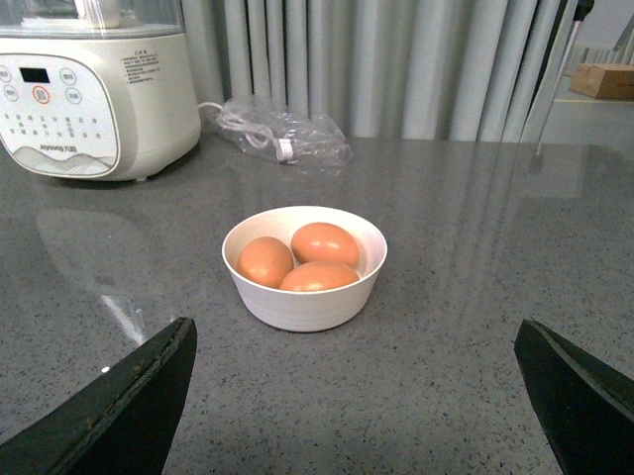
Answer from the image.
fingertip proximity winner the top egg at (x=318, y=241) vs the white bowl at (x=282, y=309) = white bowl
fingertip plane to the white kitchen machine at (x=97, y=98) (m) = 0.35
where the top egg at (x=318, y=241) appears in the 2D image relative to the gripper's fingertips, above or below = above
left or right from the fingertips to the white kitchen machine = left
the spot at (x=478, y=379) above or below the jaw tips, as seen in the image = below
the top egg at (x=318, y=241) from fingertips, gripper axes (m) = 0.01 to the left, then 0.08 down, then 0.19 forward
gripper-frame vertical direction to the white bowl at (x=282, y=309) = down
